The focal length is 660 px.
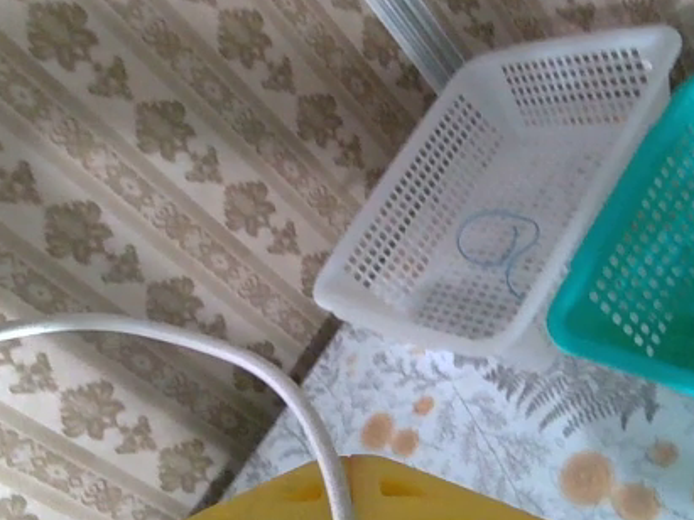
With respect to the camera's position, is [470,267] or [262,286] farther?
[262,286]

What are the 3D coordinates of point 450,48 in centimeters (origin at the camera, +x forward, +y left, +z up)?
(86.3, -13.6, 28.1)

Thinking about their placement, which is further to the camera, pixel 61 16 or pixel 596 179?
pixel 61 16

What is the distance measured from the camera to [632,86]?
2.067 feet

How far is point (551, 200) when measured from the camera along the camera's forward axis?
676 millimetres

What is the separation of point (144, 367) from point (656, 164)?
550mm

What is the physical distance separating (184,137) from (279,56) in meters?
0.151

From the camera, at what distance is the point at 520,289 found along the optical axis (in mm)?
627

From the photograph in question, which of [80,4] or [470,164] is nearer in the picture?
[80,4]

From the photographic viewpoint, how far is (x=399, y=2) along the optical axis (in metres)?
0.817

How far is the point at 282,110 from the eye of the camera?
2.551 ft

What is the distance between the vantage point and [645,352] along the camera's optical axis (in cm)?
48.7

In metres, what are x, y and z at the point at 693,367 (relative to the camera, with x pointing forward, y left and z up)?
(0.479, -0.251, -0.077)

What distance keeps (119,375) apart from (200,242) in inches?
6.67

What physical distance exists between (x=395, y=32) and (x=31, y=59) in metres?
0.442

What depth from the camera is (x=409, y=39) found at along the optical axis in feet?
2.783

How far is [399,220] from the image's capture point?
28.03 inches

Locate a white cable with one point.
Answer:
(184, 338)
